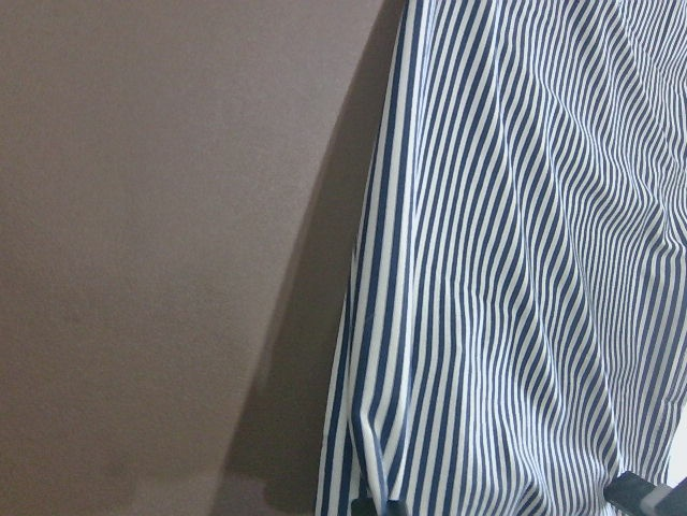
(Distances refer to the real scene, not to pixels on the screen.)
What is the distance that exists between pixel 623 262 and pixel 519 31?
16.1cm

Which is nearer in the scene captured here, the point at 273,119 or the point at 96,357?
the point at 96,357

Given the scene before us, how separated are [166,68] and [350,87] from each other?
0.249ft

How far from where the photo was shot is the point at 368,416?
0.533 ft

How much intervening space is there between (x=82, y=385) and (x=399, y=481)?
12.5cm

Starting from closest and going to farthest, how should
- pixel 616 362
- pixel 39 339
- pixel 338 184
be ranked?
pixel 39 339
pixel 338 184
pixel 616 362

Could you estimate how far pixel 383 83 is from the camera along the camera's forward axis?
0.22m

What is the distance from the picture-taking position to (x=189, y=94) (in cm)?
16.8

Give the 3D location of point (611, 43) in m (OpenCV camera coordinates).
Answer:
(0.182, -0.148, 0.339)

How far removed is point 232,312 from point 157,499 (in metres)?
0.06

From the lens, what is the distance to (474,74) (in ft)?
0.81

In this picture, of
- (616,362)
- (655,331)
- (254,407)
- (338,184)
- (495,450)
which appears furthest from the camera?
(655,331)

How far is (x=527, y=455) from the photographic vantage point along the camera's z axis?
248mm

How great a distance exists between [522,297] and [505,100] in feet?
0.34

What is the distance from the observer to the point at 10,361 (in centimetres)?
13.4

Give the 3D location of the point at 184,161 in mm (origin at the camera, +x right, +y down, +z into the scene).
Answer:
(-53, -33, 165)

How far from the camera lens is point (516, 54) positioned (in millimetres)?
273

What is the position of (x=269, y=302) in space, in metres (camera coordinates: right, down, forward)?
(-0.027, 0.015, 0.180)

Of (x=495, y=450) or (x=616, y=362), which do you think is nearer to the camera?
(x=495, y=450)

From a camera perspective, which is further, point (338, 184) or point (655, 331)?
point (655, 331)

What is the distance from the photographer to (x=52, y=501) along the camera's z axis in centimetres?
13.7

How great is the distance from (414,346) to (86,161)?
139 millimetres

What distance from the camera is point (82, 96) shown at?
148 mm
